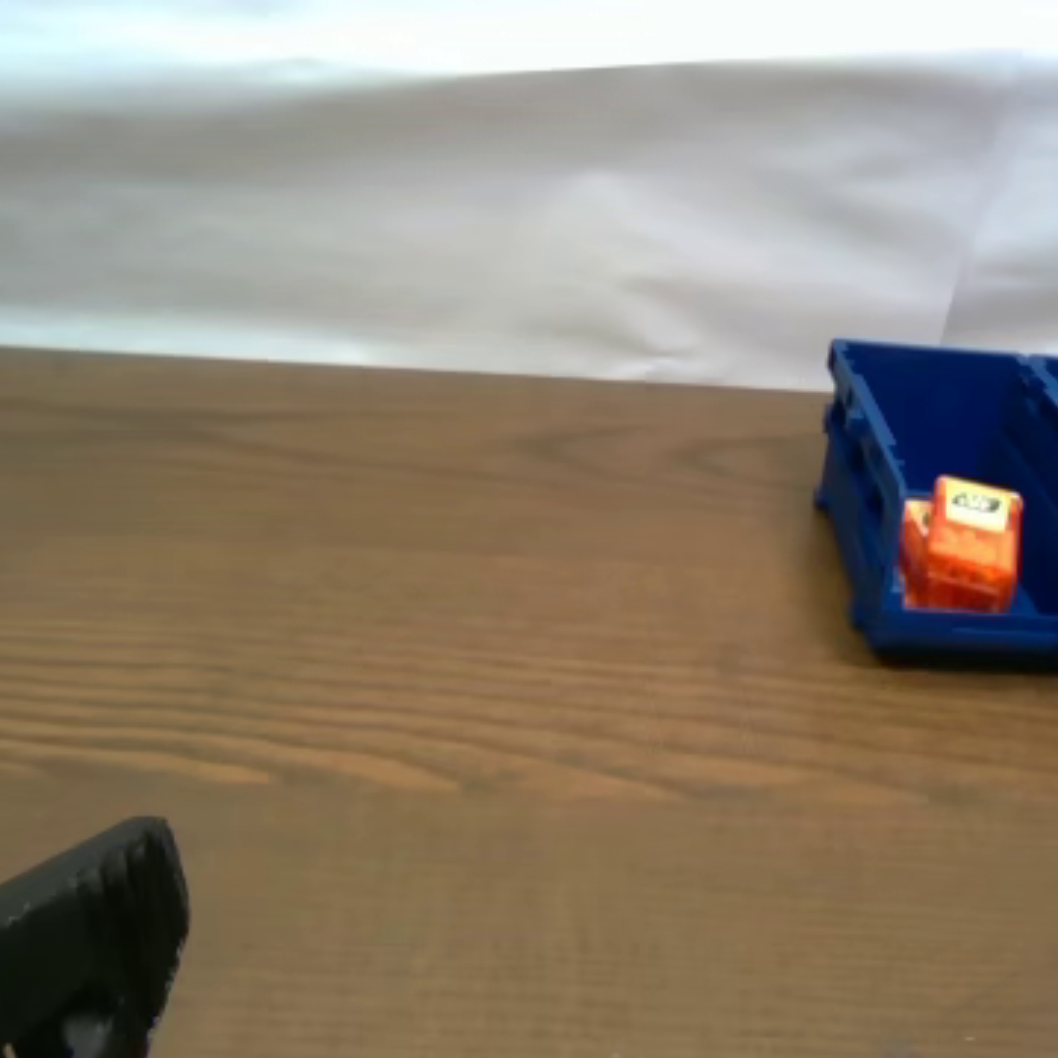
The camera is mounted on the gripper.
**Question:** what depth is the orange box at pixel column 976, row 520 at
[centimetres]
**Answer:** Roughly 39.9 cm.

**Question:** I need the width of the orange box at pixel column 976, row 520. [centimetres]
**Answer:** It's about 3.6 cm across.

